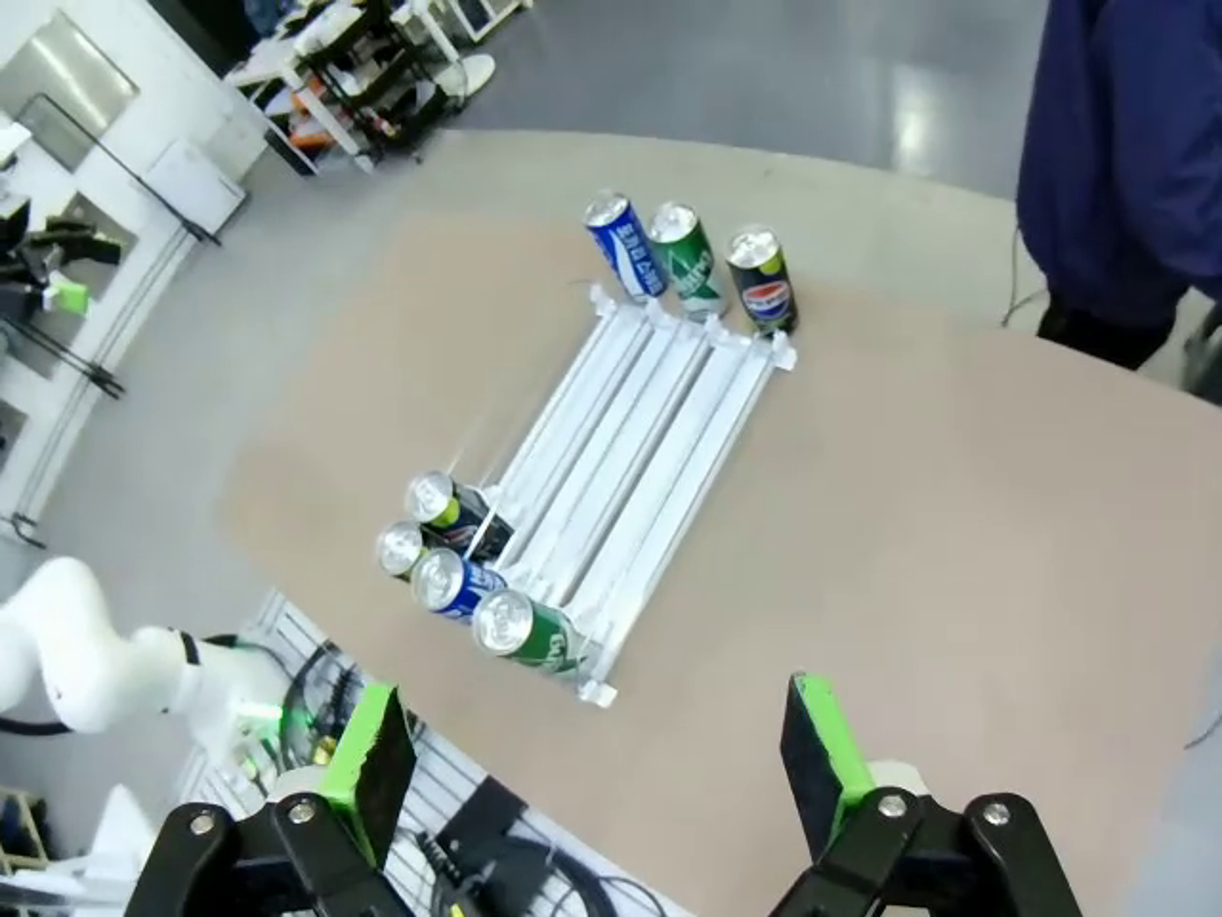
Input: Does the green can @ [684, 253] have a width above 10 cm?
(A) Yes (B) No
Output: (B) No
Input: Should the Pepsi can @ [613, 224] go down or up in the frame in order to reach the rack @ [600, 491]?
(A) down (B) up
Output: (A) down
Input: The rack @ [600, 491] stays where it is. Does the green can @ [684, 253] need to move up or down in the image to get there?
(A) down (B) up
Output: (A) down
